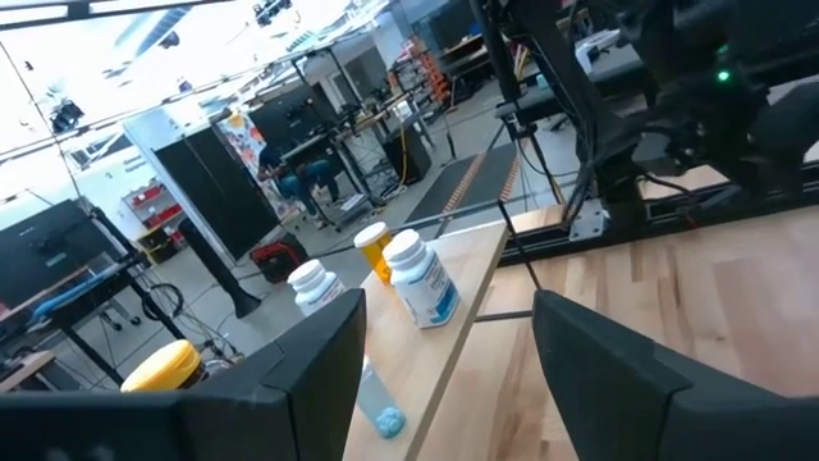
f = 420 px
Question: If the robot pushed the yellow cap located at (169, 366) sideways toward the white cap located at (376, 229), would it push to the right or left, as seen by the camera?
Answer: right

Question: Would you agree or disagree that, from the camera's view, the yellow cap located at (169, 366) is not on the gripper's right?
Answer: agree

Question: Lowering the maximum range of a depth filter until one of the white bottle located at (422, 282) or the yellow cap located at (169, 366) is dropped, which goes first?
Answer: the white bottle

